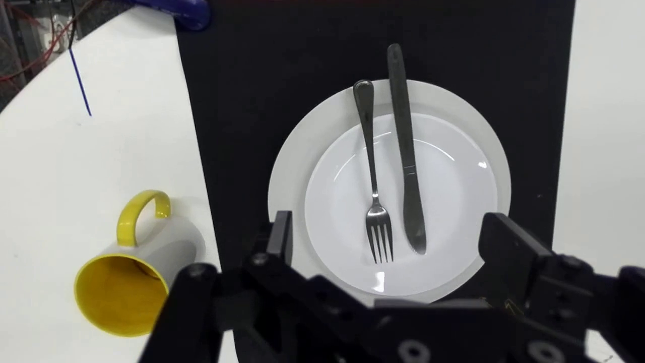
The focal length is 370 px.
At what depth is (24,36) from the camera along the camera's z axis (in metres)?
1.153

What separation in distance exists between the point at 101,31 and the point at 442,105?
0.325m

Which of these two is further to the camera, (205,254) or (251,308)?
(205,254)

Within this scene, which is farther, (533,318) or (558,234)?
(558,234)

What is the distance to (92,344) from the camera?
1.449ft

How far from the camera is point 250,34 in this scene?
34.5 centimetres

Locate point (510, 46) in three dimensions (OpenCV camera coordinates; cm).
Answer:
(17.4, -12.8, 34.4)

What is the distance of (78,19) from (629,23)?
1.260 m

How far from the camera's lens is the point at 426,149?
35.7 centimetres

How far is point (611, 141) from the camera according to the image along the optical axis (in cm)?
36.8

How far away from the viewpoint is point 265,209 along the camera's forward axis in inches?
15.41

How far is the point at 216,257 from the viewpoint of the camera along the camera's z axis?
16.12 inches

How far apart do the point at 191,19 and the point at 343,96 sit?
154 mm

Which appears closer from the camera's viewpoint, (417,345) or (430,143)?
(417,345)

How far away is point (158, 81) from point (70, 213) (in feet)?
0.579

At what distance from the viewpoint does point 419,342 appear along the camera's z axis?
3.02 inches

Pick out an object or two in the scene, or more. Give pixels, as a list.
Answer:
- single dark-blue clamp [176, 7]

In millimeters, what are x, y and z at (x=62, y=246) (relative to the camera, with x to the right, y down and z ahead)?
(-287, 69, 407)
